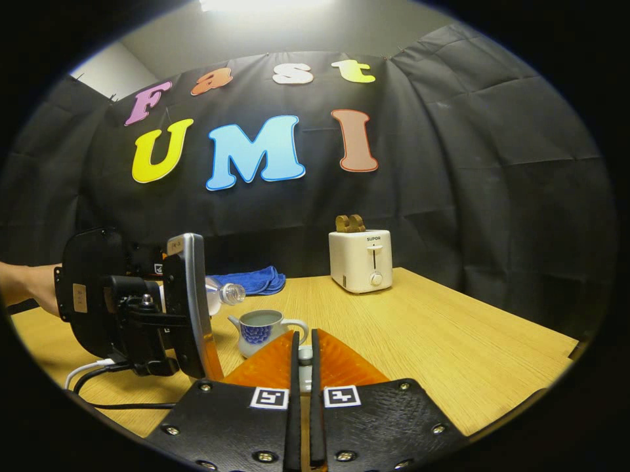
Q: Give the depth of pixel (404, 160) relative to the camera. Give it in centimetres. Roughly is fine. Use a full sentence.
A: The estimated depth of pixel (404, 160) from the camera is 74 cm.
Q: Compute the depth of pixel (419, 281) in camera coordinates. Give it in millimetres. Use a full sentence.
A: The depth of pixel (419, 281) is 518 mm.
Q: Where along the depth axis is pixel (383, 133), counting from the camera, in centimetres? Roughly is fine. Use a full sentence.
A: Pixel (383, 133) is at a depth of 74 cm.
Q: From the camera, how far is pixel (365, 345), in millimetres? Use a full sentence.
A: The estimated depth of pixel (365, 345) from the camera is 247 mm.
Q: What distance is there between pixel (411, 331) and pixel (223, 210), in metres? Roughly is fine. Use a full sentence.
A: The real-world distance between pixel (411, 331) and pixel (223, 210) is approximately 0.70 m.
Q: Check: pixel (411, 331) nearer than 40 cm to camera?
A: Yep
